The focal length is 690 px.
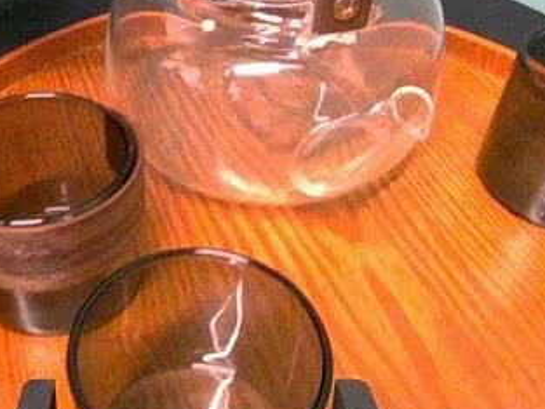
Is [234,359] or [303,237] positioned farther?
[303,237]

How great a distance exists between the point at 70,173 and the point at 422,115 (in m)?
0.144

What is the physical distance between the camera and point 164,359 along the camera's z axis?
0.708 feet

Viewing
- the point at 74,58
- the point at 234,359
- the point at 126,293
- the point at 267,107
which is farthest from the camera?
the point at 74,58

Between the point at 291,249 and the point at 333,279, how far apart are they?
0.021m

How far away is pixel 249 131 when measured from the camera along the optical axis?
0.842 ft

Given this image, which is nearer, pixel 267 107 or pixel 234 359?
pixel 234 359

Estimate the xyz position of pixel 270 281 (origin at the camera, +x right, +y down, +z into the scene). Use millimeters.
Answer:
(-1, 21, 188)

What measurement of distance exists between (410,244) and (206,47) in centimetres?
11.2

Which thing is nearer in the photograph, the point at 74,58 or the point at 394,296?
the point at 394,296

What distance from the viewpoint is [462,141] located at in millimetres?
333

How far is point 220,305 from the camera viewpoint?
0.197m

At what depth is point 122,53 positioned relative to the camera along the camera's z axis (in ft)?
0.880

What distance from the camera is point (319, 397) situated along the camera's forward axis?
0.172 meters

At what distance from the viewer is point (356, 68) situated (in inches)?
9.96

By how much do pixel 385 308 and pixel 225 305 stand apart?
83mm

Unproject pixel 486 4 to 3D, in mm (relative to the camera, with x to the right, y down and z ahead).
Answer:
(129, -123, 440)

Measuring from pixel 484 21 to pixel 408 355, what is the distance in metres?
0.254

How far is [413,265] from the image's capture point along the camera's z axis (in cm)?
27.6

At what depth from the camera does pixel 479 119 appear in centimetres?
34.6

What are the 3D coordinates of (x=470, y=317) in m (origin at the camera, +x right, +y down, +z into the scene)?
(0.070, 0.041, 0.260)

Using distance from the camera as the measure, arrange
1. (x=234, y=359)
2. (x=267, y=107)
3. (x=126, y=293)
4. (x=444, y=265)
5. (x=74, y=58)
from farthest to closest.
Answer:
1. (x=74, y=58)
2. (x=444, y=265)
3. (x=267, y=107)
4. (x=234, y=359)
5. (x=126, y=293)

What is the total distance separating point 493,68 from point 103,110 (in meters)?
0.222
